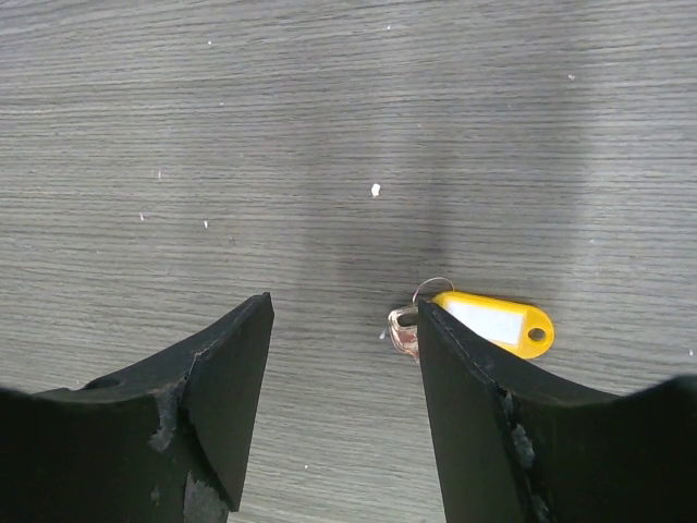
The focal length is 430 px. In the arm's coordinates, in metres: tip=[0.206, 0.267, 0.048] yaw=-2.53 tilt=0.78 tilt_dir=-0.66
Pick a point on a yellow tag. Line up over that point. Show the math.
Yellow tag: at (521, 329)
Going straight down, the gripper lands at: (366, 292)
Offset right in the picture: about 0.063 m
Offset up in the picture: about -0.010 m
Picture right, in the arm's axes = (cos(yaw), sin(yaw)) = (cos(-2.53), sin(-2.53)) = (-0.819, -0.574)
Picture up, in the arm's axes = (-sin(yaw), cos(yaw)) = (0.574, -0.819)
Move = offset right * picture right + offset up * picture up = 0.063 * (-0.819, -0.574) + (-0.010) * (0.574, -0.819) = (-0.057, -0.028) m
New position = tip + move = (0.206, 0.267) + (-0.057, -0.028) = (0.149, 0.239) m
Distance to move = sqrt((-0.057)^2 + (-0.028)^2) = 0.064 m
Lined up to begin with (within 0.02 m)? 0.064 >= 0.02, so no
